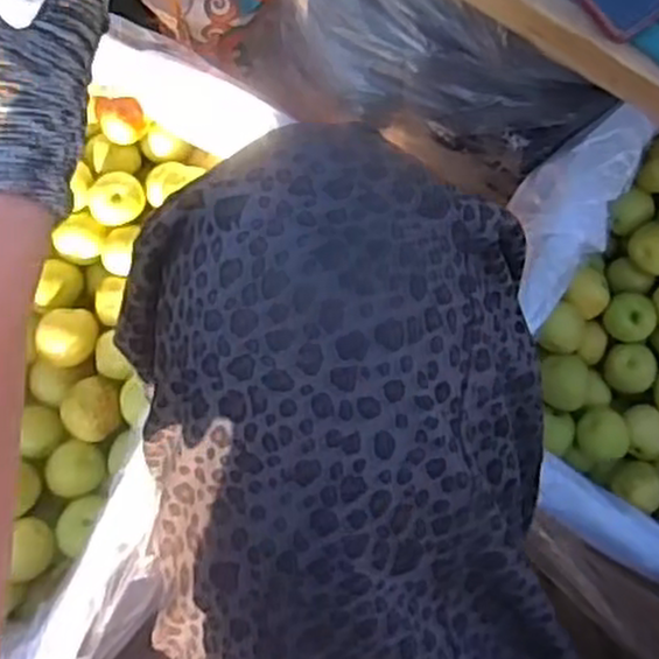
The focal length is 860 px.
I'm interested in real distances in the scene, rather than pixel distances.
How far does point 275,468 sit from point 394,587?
0.214ft

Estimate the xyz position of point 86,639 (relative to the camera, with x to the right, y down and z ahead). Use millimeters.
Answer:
(-146, 189, 590)

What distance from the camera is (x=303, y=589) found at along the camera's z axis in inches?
13.23

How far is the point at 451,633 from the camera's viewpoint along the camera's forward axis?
359mm

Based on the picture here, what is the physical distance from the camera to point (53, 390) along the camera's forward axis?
26.62 inches

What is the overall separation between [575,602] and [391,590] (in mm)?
279

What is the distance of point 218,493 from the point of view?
0.338 m

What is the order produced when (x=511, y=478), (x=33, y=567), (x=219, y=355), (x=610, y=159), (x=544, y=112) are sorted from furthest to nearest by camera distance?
(x=33, y=567), (x=544, y=112), (x=610, y=159), (x=511, y=478), (x=219, y=355)

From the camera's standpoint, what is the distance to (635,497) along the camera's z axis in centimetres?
59.1

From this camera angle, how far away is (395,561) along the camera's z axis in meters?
0.337

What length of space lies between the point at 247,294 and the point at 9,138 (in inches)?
3.97

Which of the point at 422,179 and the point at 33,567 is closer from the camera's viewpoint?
the point at 422,179

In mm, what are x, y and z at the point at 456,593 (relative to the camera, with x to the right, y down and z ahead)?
(53, 105, 362)

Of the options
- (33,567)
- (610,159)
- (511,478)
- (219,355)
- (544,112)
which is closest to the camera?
(219,355)

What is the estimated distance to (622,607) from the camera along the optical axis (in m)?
0.558

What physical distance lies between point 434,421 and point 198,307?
0.317ft

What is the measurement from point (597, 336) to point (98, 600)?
1.195 feet

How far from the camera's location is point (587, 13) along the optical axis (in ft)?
1.366

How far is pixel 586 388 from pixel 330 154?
0.331m

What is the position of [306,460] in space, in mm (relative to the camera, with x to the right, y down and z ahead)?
(-7, 46, 323)

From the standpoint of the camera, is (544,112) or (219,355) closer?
(219,355)

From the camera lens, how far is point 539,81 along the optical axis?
59.6cm

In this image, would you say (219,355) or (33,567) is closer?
(219,355)
